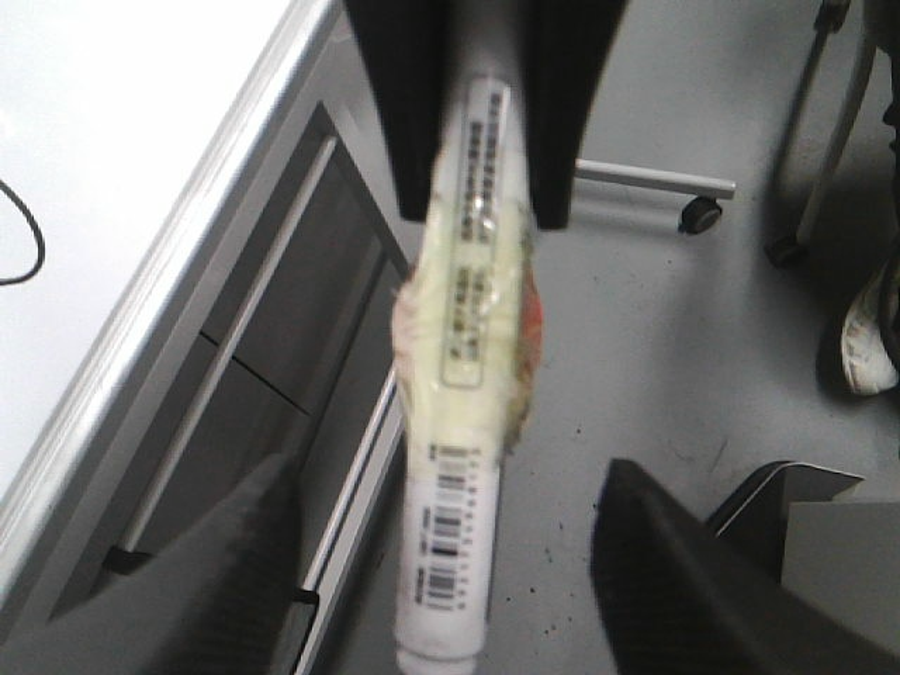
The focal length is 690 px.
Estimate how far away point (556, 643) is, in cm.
93.1
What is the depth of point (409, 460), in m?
0.093
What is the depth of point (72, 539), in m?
0.309
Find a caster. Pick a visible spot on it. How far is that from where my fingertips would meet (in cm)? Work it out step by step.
Where the fingertips would meet: at (448, 506), depth ~ 11.6 cm
Caster: at (701, 214), depth ~ 115.9 cm
Ahead = object depth - fingertip depth = 115.9 - 11.6 = 104.3 cm
Right of the fingertips ~ 41.7 cm
Down from the fingertips ~ -19.1 cm
Distance = sqrt(ahead**2 + right**2 + down**2) = sqrt(104.3**2 + 41.7**2 + (-19.1)**2) = 113.9 cm
